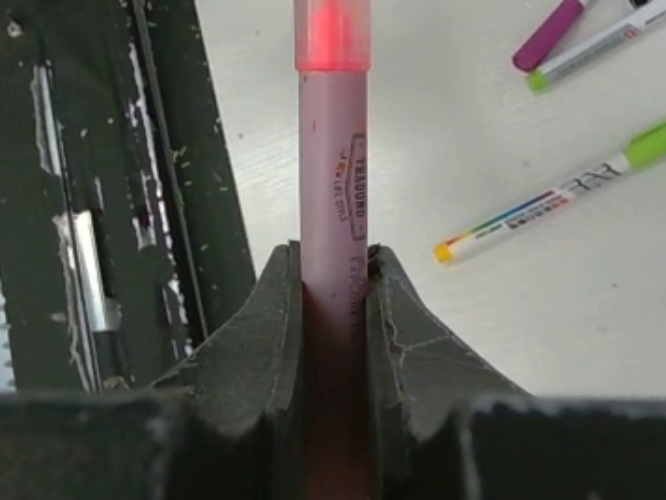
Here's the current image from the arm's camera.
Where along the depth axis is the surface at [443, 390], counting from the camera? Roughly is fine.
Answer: 8 cm.
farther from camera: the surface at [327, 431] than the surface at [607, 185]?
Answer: No.
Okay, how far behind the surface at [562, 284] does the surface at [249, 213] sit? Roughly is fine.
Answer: 5 cm.
